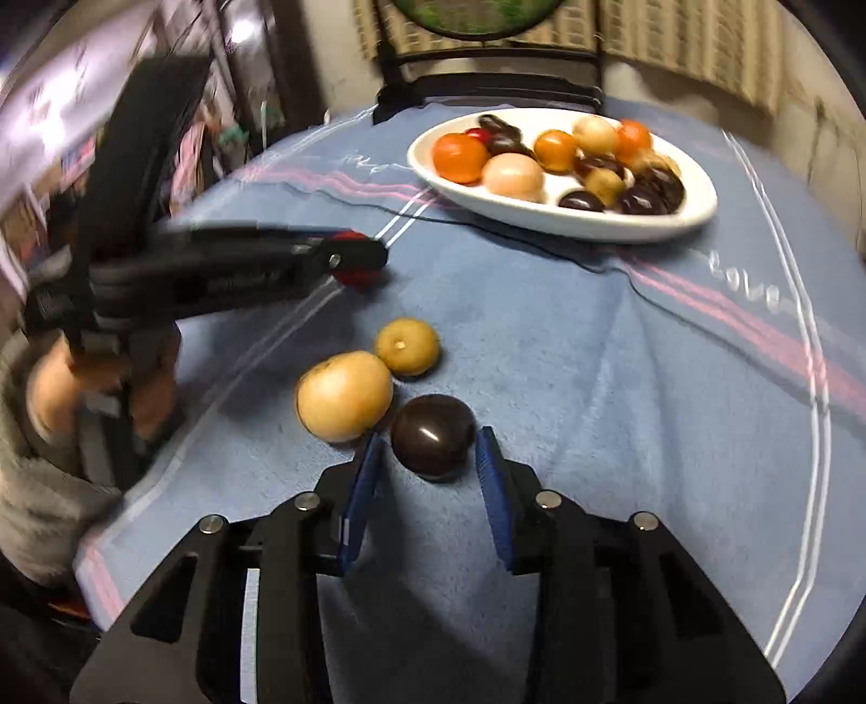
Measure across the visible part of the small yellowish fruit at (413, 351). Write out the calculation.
True size ~ 2.6 cm
Edge pixels: (389, 323), (429, 370)
Apparent size = sqrt((429 - 389)**2 + (370 - 323)**2) = 62 px
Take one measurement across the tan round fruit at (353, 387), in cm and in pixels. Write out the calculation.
True size ~ 3.9 cm
Edge pixels: (305, 428), (384, 362)
Apparent size = sqrt((384 - 305)**2 + (428 - 362)**2) = 103 px
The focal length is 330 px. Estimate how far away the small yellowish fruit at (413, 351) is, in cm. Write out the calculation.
Depth = focal length * true size / apparent size = 330 * 2.6 / 62 = 13.8 cm
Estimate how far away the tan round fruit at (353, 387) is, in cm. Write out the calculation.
Depth = focal length * true size / apparent size = 330 * 3.9 / 103 = 12.5 cm
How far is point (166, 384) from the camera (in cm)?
11.3
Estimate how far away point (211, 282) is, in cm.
7.5
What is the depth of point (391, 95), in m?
0.43
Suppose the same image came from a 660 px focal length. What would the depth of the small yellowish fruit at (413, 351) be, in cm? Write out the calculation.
Depth = focal length * true size / apparent size = 660 * 2.6 / 62 = 27.7 cm
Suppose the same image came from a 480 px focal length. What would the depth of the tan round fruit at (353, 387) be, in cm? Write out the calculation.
Depth = focal length * true size / apparent size = 480 * 3.9 / 103 = 18.2 cm
